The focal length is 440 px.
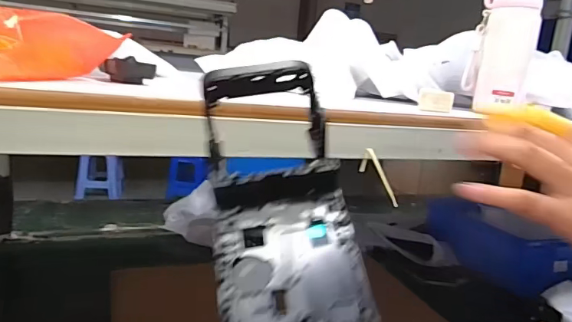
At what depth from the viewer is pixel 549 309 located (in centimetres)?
97.0

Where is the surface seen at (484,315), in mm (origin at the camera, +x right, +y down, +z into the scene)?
(501, 391, 1114)

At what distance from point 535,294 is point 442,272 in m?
0.25

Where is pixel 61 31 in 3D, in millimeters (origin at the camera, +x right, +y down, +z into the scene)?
(-248, -143, 487)

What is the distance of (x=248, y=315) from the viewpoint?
0.22 metres

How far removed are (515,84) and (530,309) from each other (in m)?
0.60

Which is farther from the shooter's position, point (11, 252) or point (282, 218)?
point (11, 252)

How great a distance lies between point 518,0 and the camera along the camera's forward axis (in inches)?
26.35

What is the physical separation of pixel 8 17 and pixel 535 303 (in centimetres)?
113.2

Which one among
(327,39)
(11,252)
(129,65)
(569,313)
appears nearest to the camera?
(129,65)

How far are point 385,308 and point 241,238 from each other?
31.10 inches

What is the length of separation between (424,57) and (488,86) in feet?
0.70

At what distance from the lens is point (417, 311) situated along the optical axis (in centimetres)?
94.7

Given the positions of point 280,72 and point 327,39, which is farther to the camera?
point 327,39

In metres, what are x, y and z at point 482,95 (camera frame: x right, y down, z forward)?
(0.315, -0.105, 0.705)

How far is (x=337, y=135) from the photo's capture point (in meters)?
0.53

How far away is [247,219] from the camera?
255mm

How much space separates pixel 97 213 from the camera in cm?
140.1

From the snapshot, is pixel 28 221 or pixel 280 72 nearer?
pixel 280 72

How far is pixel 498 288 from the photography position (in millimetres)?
1120

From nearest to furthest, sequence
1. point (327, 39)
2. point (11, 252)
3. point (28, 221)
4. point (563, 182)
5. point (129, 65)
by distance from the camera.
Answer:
1. point (563, 182)
2. point (129, 65)
3. point (327, 39)
4. point (11, 252)
5. point (28, 221)

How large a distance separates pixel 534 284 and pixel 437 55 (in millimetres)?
617

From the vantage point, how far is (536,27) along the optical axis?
0.67 m
